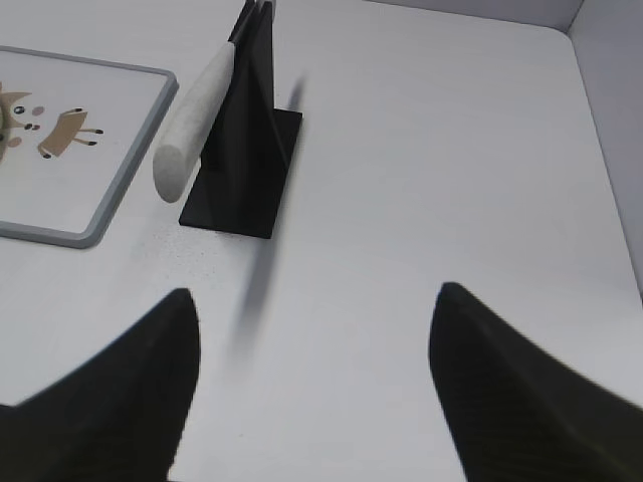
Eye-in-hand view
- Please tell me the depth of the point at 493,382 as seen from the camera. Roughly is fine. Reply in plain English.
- 9 cm, roughly.
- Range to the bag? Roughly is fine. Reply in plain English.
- I'd need a view that shows the bag, and this one doesn't.
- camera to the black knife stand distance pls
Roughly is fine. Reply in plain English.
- I'd say 40 cm.
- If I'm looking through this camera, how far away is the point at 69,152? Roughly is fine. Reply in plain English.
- The camera is 44 cm from the point at 69,152.
